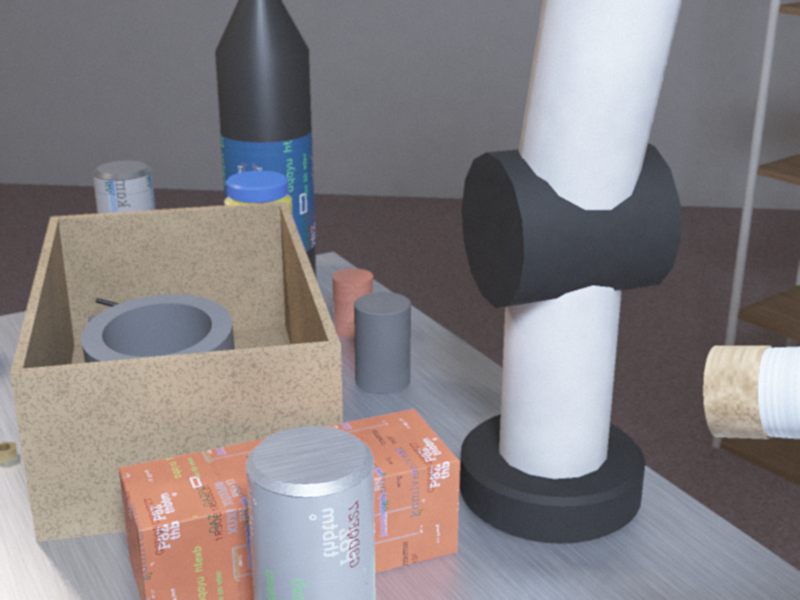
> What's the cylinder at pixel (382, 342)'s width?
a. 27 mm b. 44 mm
b
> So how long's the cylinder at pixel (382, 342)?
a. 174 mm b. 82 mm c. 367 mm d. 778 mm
b
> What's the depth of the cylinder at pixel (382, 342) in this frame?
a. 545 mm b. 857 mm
b
